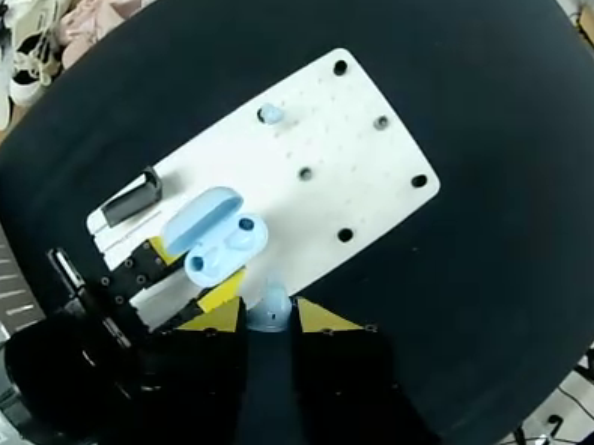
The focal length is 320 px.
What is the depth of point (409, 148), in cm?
25.9
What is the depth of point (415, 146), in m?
0.259
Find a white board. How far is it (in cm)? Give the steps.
Location: (372, 178)
Edge pixels: (211, 126), (314, 280)
Apparent span = √((314 − 211)² + (280 − 126)²) = 185 px
True span ≈ 15.9 cm
Distance = focal length × true span / apparent span = 320 × 15.9 / 185 = 27.5 cm
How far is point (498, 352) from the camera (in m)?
0.244
